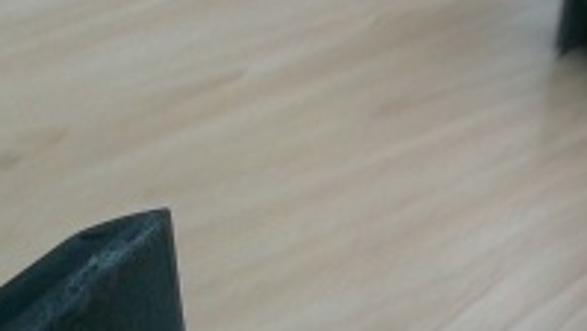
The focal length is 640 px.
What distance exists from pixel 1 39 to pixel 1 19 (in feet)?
0.061

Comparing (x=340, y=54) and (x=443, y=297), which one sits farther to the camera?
(x=340, y=54)

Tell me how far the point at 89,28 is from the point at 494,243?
0.220m

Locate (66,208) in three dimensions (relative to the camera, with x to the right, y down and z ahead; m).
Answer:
(-0.077, 0.016, 0.241)

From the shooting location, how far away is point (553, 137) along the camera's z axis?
23.2 centimetres

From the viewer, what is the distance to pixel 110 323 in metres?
0.075

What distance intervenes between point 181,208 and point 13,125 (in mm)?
89

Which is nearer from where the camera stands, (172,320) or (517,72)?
(172,320)

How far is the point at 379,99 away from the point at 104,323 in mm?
202

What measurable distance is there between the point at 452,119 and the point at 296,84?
0.226 feet

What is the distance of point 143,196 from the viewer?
0.790 ft

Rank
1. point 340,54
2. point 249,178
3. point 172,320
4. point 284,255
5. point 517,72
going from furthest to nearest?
point 340,54 → point 517,72 → point 249,178 → point 284,255 → point 172,320

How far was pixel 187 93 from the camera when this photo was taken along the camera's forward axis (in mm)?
282

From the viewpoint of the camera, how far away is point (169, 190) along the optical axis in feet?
0.789

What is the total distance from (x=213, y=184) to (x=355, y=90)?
2.83 inches

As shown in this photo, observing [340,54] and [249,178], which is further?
[340,54]

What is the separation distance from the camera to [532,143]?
0.759 ft

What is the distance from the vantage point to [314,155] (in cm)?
24.4

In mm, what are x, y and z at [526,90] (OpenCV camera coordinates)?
(96, -32, 255)

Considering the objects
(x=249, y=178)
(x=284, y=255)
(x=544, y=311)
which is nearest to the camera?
(x=544, y=311)

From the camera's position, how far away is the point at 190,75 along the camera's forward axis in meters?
0.291

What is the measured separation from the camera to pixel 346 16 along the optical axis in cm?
31.2

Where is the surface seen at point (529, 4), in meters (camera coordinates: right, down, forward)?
(0.114, -0.079, 0.302)
